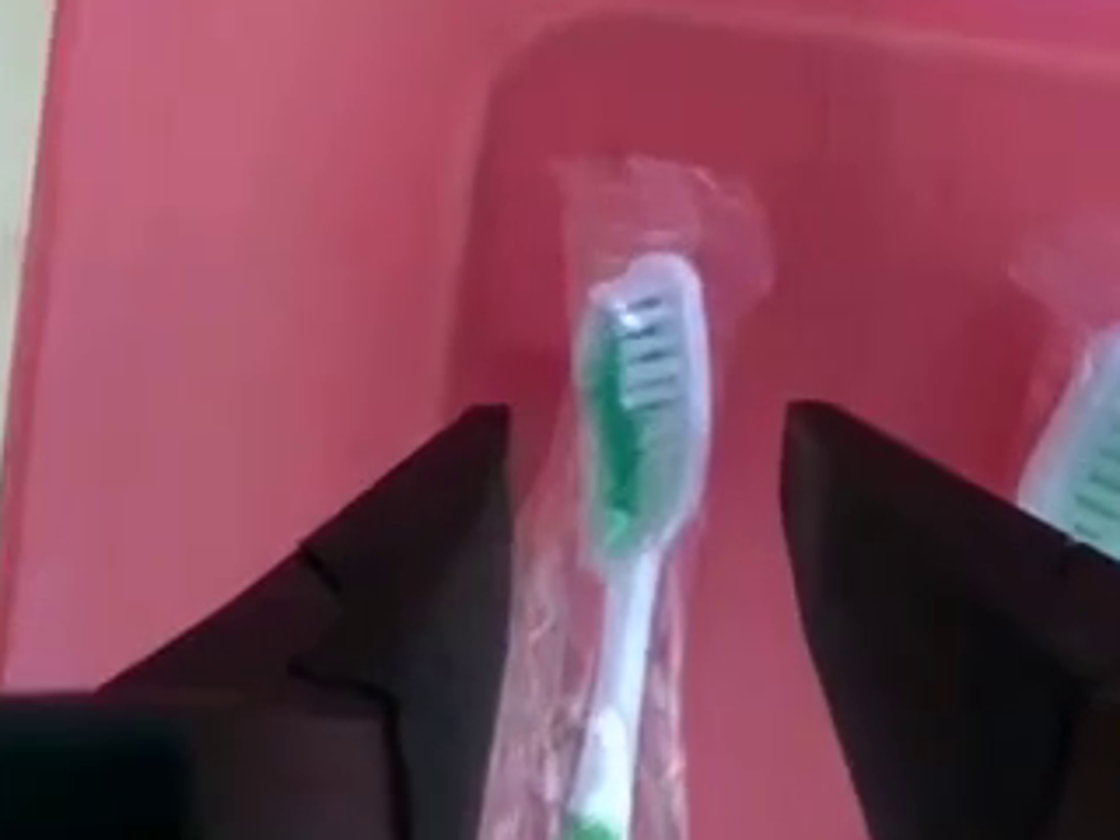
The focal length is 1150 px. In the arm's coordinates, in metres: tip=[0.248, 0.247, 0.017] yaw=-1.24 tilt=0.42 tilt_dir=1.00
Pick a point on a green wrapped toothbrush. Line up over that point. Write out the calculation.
Green wrapped toothbrush: pixel (642, 313)
Going straight down, the gripper lands at: (687, 444)
Offset right in the image ≈ -0.004 m
Offset up in the image ≈ 0.013 m
Image right, in the arm's axes = (cos(yaw), sin(yaw)) = (cos(-1.24), sin(-1.24)) = (0.325, -0.946)
Image up, in the arm's axes = (-sin(yaw), cos(yaw)) = (0.946, 0.325)
Move = offset right × image right + offset up × image up = -0.004 × (0.325, -0.946) + 0.013 × (0.946, 0.325) = (0.011, 0.008) m
Goal = tip + move = (0.248, 0.247) + (0.011, 0.008) = (0.259, 0.255) m
Length of the move = √(0.011² + 0.008²) = 0.014 m
Lined up before moving (within 0.02 m)? 0.014 < 0.02, so yes
